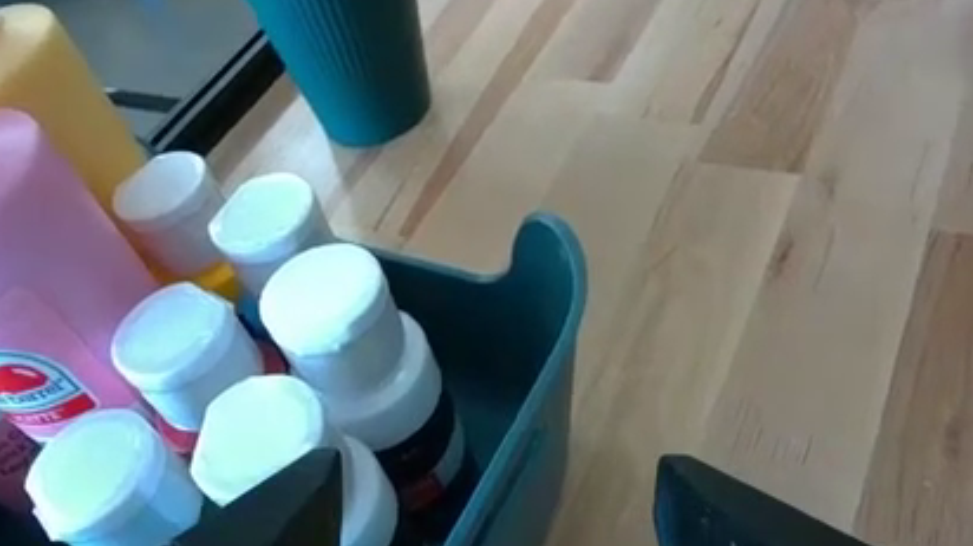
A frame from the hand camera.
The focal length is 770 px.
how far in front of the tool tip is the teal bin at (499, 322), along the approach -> 12 centimetres
